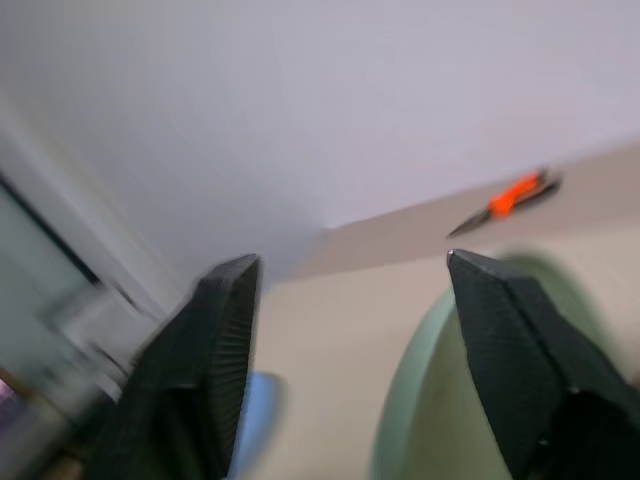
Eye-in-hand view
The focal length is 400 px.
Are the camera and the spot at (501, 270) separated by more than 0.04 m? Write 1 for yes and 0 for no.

1

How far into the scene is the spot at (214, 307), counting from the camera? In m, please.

0.070

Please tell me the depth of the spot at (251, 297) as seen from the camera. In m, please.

0.089

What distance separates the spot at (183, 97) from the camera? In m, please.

0.877

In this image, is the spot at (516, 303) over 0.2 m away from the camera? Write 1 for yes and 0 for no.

0

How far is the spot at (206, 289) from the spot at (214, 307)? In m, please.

0.006

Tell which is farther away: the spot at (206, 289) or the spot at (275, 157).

spot at (275, 157)

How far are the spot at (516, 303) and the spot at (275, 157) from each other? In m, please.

0.815

